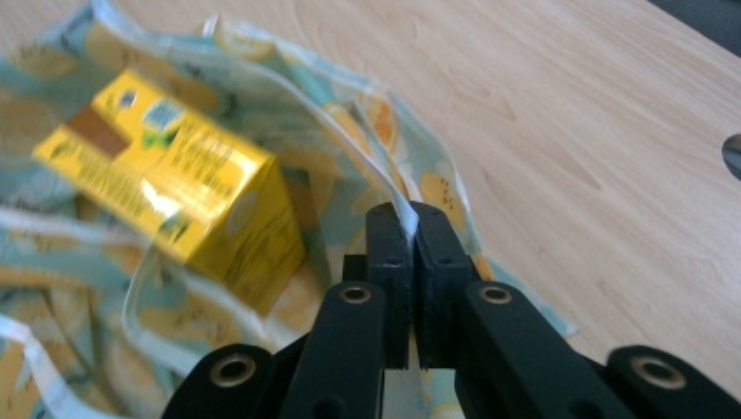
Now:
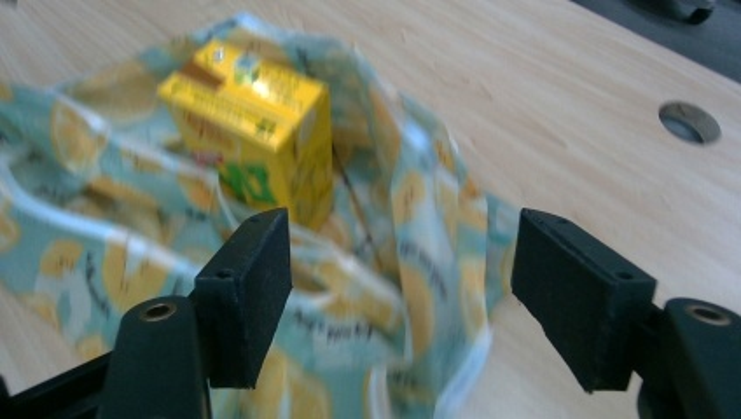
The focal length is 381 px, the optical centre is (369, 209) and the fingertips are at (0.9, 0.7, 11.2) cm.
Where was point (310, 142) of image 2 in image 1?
[252, 221]
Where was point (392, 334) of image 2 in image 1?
out of view
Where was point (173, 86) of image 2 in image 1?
[56, 147]
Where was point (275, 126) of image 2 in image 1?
[188, 226]
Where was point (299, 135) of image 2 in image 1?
[227, 227]
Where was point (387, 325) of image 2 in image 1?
out of view
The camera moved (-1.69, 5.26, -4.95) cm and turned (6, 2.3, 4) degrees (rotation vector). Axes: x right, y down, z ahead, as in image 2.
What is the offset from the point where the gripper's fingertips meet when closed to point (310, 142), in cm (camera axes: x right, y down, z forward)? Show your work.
Same point in image 1: (252, 221)
Lens distortion: small
With the camera's turn undone = (252, 221) rotated by (-6, -2.3, -4) degrees = (236, 271)
Parallax in y = 271 − 142 = 129 px
Pixels from centre = 271 − 209 = 62 px
Depth = (focal length × move down − pixels from centre × move ahead) ÷ parallax = (381 × 5.26 − 62 × (-4.95)) ÷ 129 = (2004.06 − (-306.9)) ÷ 129 = 2310.96 ÷ 129 = 17.9 cm
Right of the camera = (x − centre x) × depth ÷ focal length = (310 − 369) × 17.9 ÷ 381 = -2.8 cm
Down from the camera = (y − centre y) × depth ÷ focal length = (142 − 209) × 17.9 ÷ 381 = -3.1 cm
Offset = (right, down, depth) − fingertips = (-2.8, -3.1, 17.9) − (0.9, 0.7, 11.2) = (-3.7, -3.8, 6.7) cm
Would closing now pinch that exact spot? no
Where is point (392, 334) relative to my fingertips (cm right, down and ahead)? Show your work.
Same point in image 1: out of view, so can't triangulate
Depth ≈ 18.3 cm
Right of the camera = (x − centre x) × depth ÷ focal length = (392 − 369) × 18.3 ÷ 381 = 1.1 cm
Down from the camera = (y − centre y) × depth ÷ focal length = (334 − 209) × 18.3 ÷ 381 = 6.0 cm
Offset = (right, down, depth) − fingertips = (1.1, 6.0, 18.3) − (0.9, 0.7, 11.2) = (0.2, 5.3, 7.1) cm
Would closing now pinch that exact spot? no
